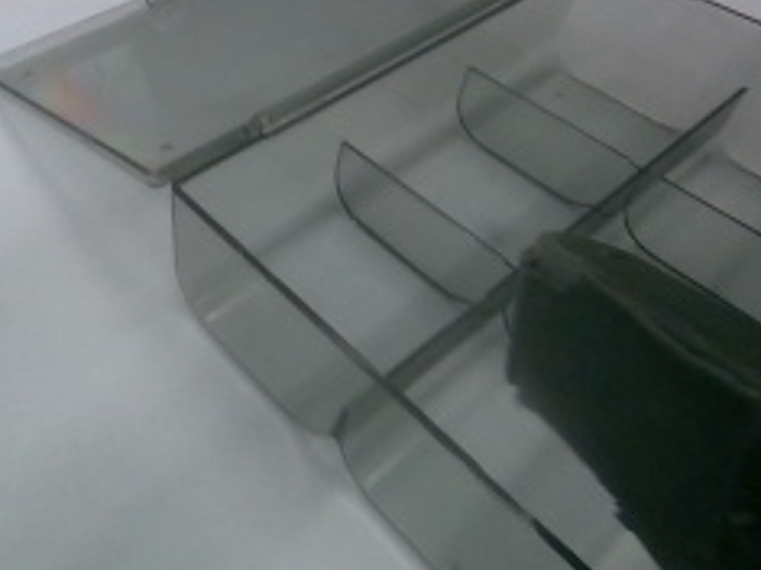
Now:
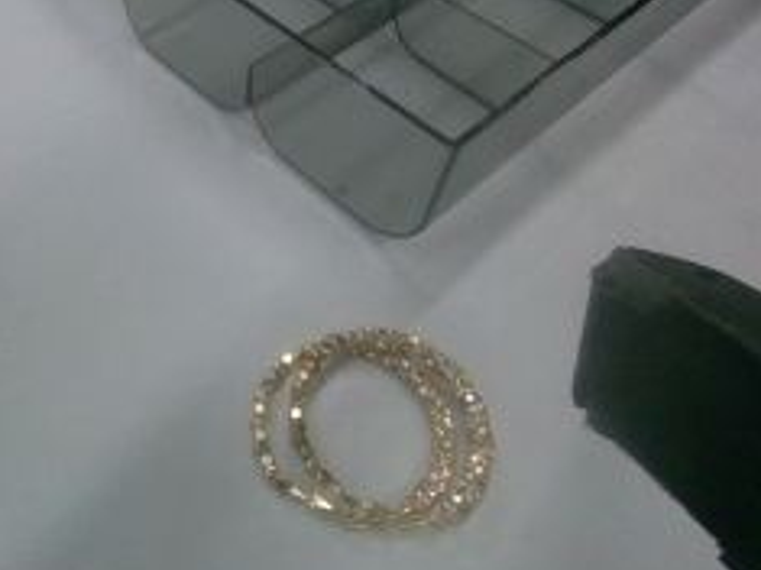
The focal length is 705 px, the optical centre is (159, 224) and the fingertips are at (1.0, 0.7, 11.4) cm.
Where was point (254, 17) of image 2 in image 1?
[338, 351]
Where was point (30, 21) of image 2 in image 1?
[58, 267]
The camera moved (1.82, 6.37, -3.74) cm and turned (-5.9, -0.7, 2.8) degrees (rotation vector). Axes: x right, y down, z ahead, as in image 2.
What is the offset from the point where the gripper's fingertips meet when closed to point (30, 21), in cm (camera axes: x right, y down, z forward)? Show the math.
Match in image 1: (58, 267)
Lens distortion: small
Without the rotation = (58, 267) rotated by (5.9, 0.7, -2.8) degrees = (67, 199)
Shift in y = 199 - 21 = 178 px
Pixels from centre = 199 - 224 = -25 px
Depth = (focal length * move down - pixels from centre * move ahead) / shift = (705 * 6.37 - (-25) * (-3.74)) / 178 = (4490.85 - 93.5) / 178 = 4397.35 / 178 = 24.7 cm
Right of the camera = (x - centre x) * depth / focal length = (30 - 159) * 24.7 / 705 = -4.5 cm
Down from the camera = (y - centre y) * depth / focal length = (21 - 224) * 24.7 / 705 = -7.1 cm
Offset = (right, down, depth) - fingertips = (-4.5, -7.1, 24.7) - (1.0, 0.7, 11.4) = (-5.5, -7.8, 13.3) cm
Between the fingers? no
